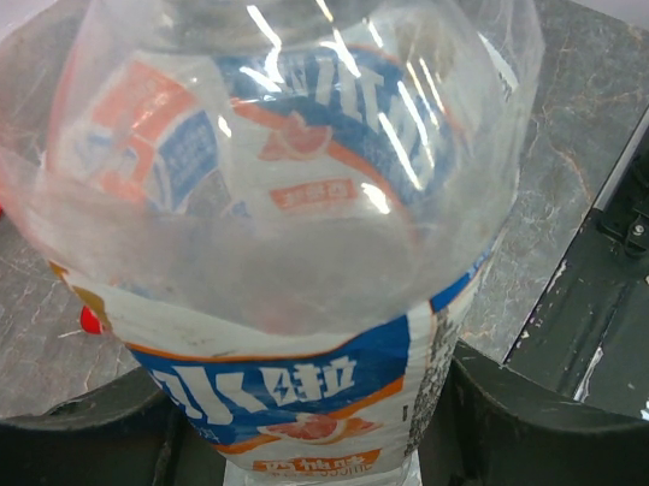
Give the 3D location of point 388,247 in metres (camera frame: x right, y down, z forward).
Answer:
(0.006, 0.000, 0.045)

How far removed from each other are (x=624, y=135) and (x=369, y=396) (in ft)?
2.02

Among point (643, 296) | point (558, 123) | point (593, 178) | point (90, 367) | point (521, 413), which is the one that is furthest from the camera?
point (558, 123)

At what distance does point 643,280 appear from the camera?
0.44 m

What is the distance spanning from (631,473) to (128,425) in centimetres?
6.1

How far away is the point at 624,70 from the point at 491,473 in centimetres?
68.4

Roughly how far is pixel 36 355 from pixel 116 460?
1.398 ft

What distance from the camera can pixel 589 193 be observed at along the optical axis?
499 mm

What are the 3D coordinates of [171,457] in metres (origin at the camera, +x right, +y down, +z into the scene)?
(-0.026, 0.037, 0.080)

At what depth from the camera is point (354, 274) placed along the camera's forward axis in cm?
4.5

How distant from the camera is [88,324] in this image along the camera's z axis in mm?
389

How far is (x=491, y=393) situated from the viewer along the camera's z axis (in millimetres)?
82

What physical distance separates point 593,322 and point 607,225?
11.1 centimetres

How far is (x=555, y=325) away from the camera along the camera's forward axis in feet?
1.39

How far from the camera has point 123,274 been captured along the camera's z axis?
0.04m

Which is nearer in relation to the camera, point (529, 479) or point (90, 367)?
point (529, 479)

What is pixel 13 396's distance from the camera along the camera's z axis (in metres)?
0.40

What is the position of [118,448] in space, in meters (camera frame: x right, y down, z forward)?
(-0.026, 0.026, 0.060)

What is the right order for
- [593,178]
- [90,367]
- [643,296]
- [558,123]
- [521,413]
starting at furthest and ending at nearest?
[558,123] → [593,178] → [643,296] → [90,367] → [521,413]

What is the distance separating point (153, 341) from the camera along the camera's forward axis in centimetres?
4.5

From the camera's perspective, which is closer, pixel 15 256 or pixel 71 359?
pixel 71 359
